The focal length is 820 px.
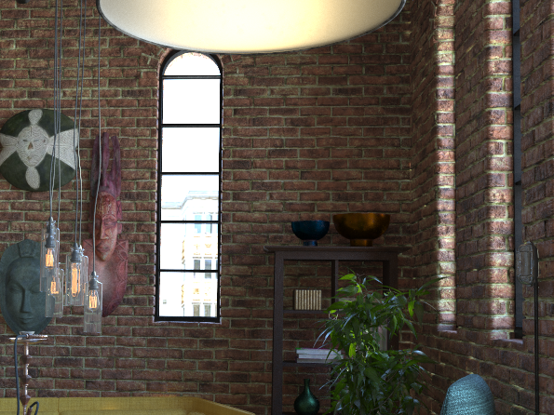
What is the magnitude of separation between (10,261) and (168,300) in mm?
1021

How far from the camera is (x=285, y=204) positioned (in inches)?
201

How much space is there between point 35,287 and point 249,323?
133 cm

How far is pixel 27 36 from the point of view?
517 cm

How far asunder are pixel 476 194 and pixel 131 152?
7.49 ft

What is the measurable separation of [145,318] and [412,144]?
1927 mm

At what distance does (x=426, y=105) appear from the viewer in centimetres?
471

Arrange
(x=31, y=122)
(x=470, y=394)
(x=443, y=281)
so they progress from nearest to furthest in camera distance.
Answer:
(x=470, y=394)
(x=443, y=281)
(x=31, y=122)

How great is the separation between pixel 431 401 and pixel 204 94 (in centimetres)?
234

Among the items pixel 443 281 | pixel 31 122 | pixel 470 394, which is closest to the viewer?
pixel 470 394

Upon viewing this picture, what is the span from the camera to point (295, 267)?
5063 millimetres

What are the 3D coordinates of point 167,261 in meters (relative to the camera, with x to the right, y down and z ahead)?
(-0.70, 0.35, 5.17)

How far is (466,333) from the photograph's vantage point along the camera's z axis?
3.78m

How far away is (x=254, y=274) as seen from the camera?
16.6 feet

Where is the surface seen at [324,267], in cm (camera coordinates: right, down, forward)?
(28, 37, 507)

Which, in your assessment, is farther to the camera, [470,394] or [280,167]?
[280,167]

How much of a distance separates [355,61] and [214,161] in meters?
1.06

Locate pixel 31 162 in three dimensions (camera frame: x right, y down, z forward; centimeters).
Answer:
(-152, -28, 495)

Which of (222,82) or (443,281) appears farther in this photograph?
(222,82)

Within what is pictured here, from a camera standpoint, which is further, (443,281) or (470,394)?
(443,281)

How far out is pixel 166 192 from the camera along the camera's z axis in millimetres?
5217

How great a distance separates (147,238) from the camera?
5050 millimetres

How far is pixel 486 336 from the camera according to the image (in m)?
3.48
